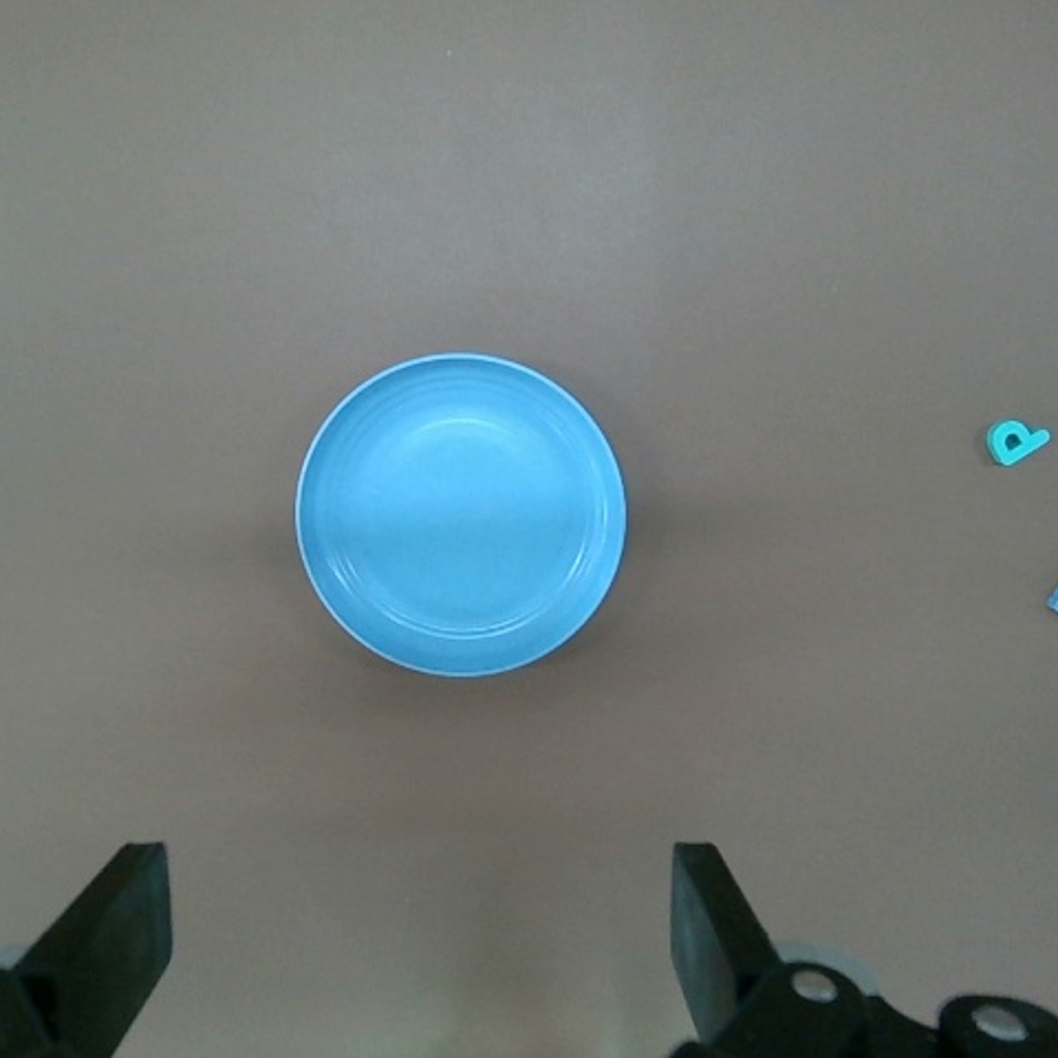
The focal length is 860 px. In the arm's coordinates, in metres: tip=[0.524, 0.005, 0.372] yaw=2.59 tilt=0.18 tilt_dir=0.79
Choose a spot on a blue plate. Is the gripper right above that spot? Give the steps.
Blue plate: pixel (461, 497)
Going straight down, the gripper lands at: (483, 483)
Error right in the image: about -0.014 m
Error up in the image: about -0.008 m
Image right, in the arm's axes = (cos(yaw), sin(yaw)) = (cos(2.59), sin(2.59)) = (-0.852, 0.524)
Image up, in the arm's axes = (-sin(yaw), cos(yaw)) = (-0.524, -0.852)
Move = error right * image right + error up * image up = -0.014 * (-0.852, 0.524) + (-0.008) * (-0.524, -0.852) = (0.016, -0.001) m
Target = tip + move = (0.524, 0.005) + (0.016, -0.001) = (0.540, 0.004) m
Length of the move = sqrt(0.016^2 + (-0.001)^2) = 0.016 m
Lined up (within 0.02 m)? 0.016 < 0.02, so yes
